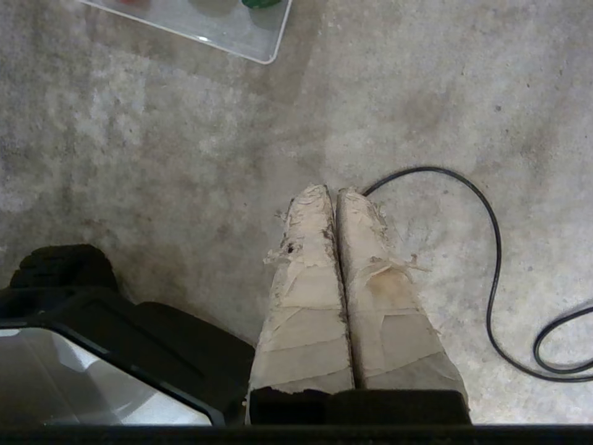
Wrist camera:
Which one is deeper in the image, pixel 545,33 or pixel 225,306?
pixel 225,306
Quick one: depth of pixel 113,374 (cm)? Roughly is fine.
32
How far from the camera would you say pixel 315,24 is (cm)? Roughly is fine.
47
